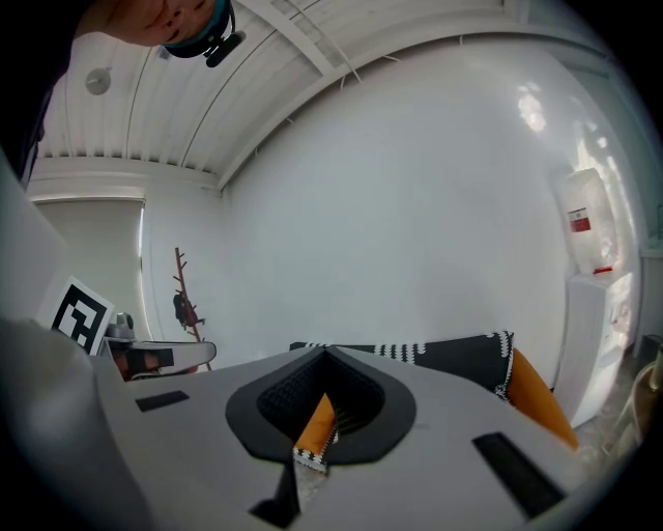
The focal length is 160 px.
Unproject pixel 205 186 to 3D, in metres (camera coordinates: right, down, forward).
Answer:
(-1.398, -0.919, 1.363)

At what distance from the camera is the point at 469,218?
0.559 m

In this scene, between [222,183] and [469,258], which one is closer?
[469,258]

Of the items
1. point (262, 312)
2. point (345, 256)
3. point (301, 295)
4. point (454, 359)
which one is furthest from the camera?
point (262, 312)

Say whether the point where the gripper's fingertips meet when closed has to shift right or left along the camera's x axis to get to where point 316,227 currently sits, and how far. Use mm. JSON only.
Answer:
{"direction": "left", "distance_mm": 85}

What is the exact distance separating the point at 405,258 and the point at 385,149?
63.0 centimetres

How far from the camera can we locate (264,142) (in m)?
1.327

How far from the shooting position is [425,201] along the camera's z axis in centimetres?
66.6

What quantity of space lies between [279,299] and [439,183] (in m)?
1.348

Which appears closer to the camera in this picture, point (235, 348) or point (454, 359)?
point (454, 359)

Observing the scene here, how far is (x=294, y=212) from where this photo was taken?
3.686ft

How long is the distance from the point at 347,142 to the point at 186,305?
5.206ft

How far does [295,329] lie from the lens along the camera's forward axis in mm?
1192

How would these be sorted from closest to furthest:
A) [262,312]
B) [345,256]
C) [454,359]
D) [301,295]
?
[454,359]
[345,256]
[301,295]
[262,312]

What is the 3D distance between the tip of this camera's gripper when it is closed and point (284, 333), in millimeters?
1332

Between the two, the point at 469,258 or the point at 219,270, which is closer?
the point at 469,258

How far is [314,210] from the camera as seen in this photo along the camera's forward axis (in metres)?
1.027

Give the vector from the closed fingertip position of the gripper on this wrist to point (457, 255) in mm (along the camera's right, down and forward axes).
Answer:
(594, -110, 498)

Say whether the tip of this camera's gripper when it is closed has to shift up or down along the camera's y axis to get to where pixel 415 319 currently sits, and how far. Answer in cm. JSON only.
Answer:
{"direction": "down", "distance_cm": 21.4}

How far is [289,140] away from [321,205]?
789mm

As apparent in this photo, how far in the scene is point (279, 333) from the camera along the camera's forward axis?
4.298 feet

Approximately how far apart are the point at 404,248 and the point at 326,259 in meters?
0.474

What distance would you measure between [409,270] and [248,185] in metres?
1.751

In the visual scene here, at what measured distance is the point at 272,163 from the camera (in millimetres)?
1254

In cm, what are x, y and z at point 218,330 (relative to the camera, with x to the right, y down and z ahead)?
(-115.5, 64.3, 134.8)

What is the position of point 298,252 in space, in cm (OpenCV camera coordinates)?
(-22.8, -11.2, 111.9)

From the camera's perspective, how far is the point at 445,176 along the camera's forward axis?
0.595 meters
